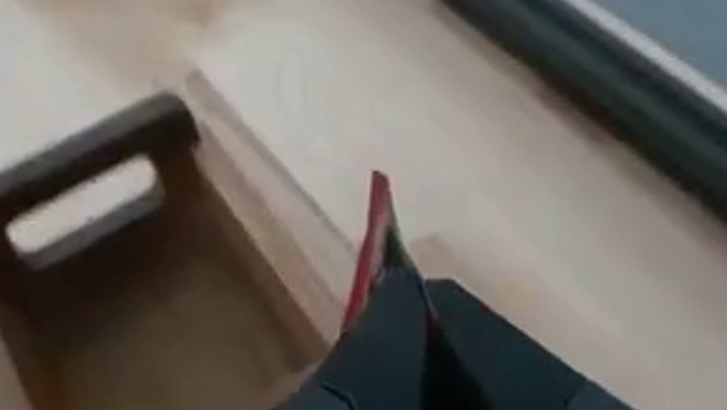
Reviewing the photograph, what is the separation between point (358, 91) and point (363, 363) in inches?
8.98

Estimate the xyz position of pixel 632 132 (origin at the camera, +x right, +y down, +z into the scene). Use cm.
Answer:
(9.0, -2.5, 27.5)

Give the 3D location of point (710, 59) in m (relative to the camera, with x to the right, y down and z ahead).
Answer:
(0.641, -0.271, 1.512)

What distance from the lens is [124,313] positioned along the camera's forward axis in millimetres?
245

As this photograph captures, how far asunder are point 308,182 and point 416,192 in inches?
1.44

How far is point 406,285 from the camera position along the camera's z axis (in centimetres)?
10.3

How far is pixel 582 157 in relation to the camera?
0.28 metres

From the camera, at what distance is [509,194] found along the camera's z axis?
0.27 metres

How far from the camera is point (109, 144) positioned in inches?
8.15

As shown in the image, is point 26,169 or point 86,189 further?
point 86,189

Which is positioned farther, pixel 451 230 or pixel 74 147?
pixel 451 230

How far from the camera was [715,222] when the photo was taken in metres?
0.26

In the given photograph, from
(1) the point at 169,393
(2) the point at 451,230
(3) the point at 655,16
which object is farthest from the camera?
(3) the point at 655,16

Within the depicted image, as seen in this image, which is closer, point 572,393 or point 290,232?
point 572,393

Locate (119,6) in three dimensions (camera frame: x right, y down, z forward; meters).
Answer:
(-0.102, -0.083, 0.335)

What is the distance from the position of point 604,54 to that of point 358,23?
9.6 cm

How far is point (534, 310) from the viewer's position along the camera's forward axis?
24.4 cm

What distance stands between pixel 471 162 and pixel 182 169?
102mm

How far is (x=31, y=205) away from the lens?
0.20 m

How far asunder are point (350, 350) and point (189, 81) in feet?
0.79

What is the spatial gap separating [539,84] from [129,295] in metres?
0.16

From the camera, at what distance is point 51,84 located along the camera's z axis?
0.31m

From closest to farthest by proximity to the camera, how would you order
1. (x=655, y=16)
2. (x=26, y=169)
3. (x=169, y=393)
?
(x=26, y=169) → (x=169, y=393) → (x=655, y=16)
